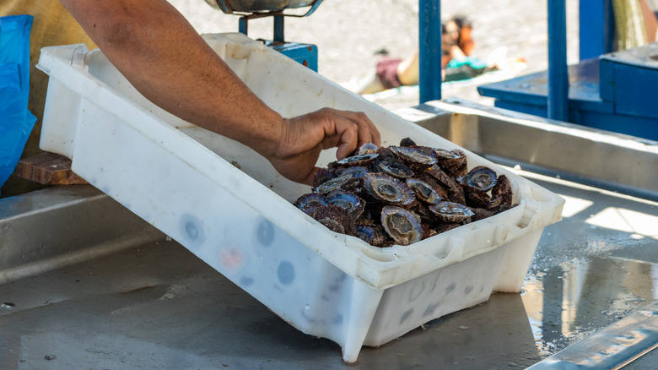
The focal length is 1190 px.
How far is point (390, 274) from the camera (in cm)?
129.5
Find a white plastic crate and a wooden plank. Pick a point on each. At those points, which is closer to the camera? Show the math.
White plastic crate: at (265, 211), depth ≈ 136.4 cm
Wooden plank: at (48, 170), depth ≈ 168.7 cm
Depths: 136.4 < 168.7
Closer to the camera: white plastic crate
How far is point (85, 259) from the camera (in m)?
1.63
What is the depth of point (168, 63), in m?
1.50
